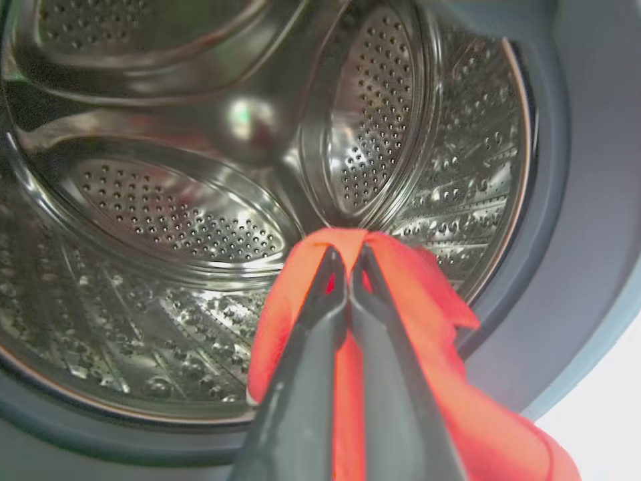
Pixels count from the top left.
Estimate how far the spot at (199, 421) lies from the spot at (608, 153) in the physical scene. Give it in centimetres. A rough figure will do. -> about 30 cm
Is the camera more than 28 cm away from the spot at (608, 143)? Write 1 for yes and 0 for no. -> 0
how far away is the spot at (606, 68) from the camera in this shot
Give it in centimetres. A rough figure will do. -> about 12 cm
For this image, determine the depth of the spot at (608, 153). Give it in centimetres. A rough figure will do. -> about 15 cm
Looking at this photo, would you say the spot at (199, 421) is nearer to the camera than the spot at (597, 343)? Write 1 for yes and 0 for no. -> 0
